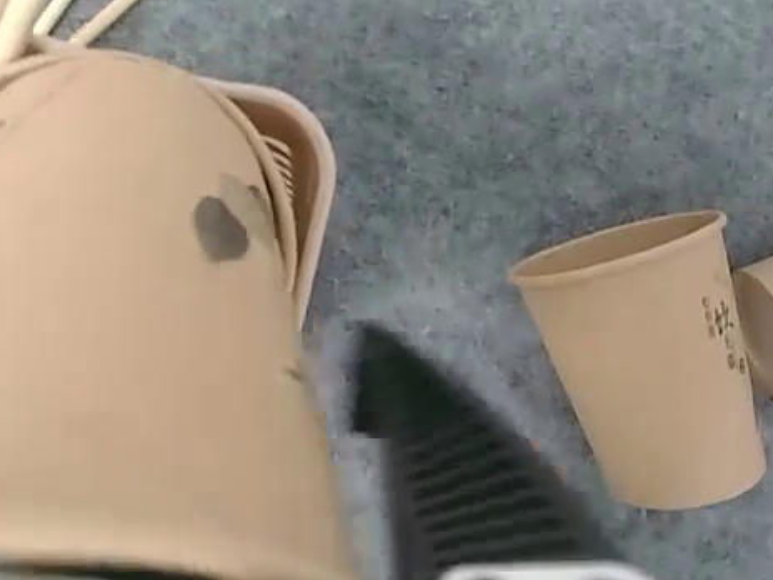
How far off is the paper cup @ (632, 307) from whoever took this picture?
~0.237 metres.
